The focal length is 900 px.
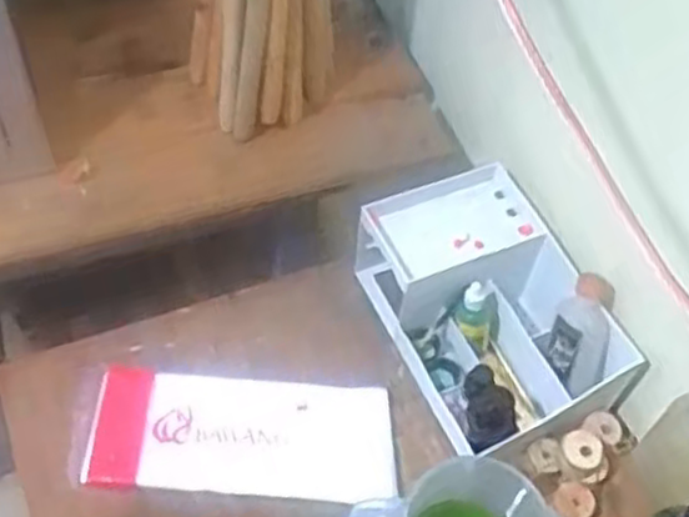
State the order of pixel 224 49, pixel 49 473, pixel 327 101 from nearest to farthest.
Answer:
pixel 49 473 < pixel 224 49 < pixel 327 101

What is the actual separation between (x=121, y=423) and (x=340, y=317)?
228 millimetres

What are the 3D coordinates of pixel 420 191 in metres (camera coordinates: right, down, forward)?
(0.069, -0.061, 0.826)

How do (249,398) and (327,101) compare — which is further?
(327,101)

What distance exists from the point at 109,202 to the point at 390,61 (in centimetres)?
33.1

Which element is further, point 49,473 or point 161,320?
point 161,320

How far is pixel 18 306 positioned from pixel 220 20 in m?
0.568

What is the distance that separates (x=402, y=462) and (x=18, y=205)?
16.00 inches

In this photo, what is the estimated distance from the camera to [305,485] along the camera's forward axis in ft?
2.450

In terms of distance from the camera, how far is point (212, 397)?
0.771 metres

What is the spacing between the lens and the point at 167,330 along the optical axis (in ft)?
2.720

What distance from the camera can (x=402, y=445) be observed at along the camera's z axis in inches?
30.50

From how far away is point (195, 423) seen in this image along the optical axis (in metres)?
0.756

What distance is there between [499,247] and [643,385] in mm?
170

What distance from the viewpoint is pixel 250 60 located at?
31.73 inches

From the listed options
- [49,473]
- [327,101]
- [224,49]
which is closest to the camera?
[49,473]

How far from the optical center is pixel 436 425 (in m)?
0.785

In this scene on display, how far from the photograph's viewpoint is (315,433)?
2.506 feet

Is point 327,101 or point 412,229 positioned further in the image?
point 327,101

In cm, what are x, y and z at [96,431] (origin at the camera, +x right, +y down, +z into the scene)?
(-20.7, 14.4, 75.4)

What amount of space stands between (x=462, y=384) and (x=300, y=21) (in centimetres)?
35.2

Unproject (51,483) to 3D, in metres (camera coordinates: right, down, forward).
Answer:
(-0.236, 0.182, 0.728)

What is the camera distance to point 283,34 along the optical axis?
796 millimetres
